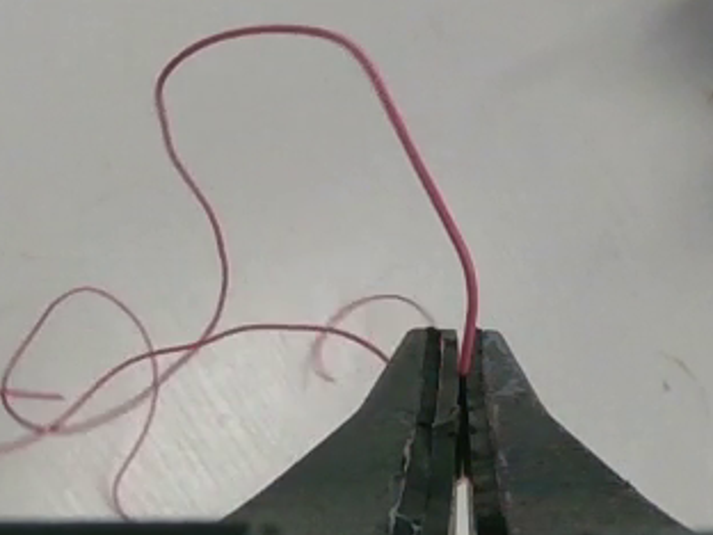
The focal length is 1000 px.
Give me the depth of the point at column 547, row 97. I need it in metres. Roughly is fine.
0.49 m
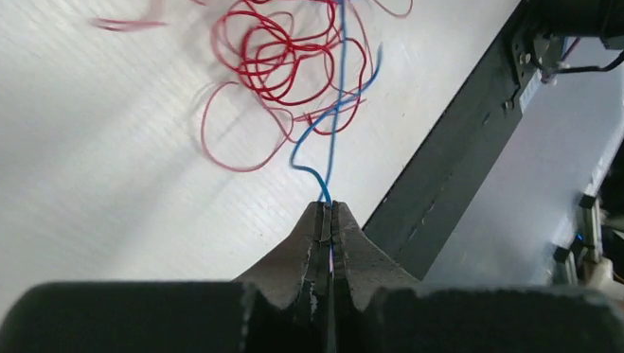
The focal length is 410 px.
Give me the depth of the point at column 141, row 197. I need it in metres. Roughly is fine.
0.22 m
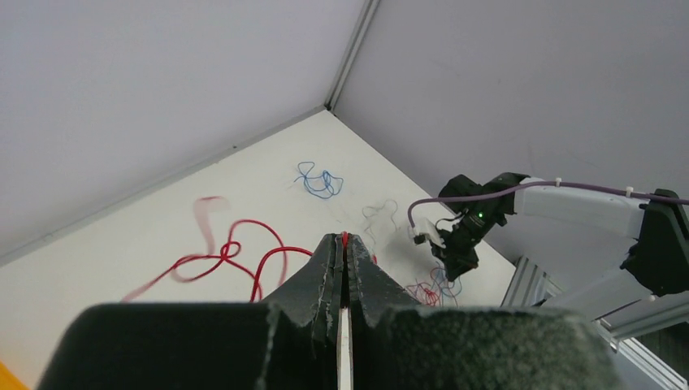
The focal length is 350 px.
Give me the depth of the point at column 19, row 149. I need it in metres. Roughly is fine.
0.46 m
